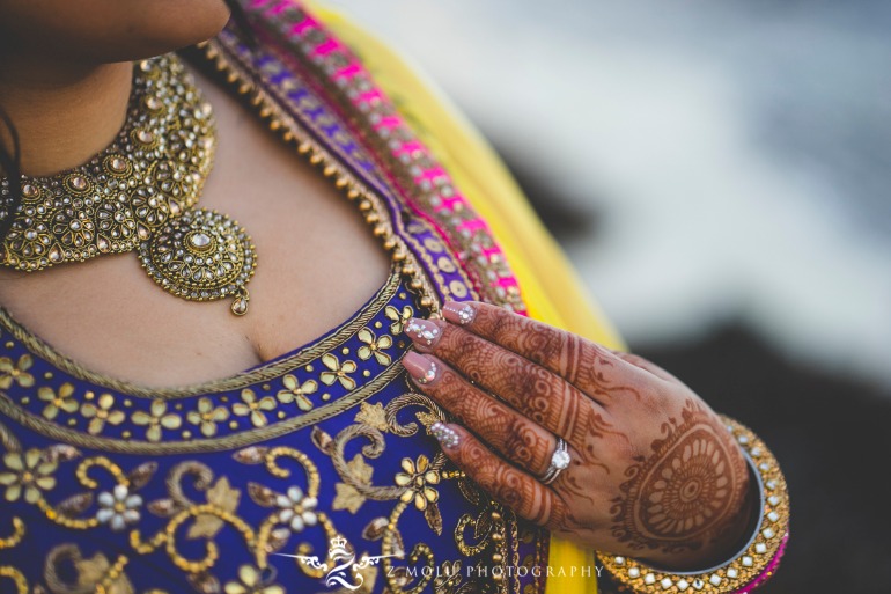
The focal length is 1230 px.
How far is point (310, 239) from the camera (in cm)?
57.9
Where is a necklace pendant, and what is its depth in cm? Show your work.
Location: (201, 258)
Edges: (144, 241), (252, 275)
Apparent span = sqrt((252 - 144)^2 + (275 - 241)^2) = 113 px
Actual span: about 5.1 cm
Depth = focal length * actual span / apparent span = 1230 * 5.1 / 113 = 55.5 cm
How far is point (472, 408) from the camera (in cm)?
53.4
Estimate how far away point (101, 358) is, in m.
0.511
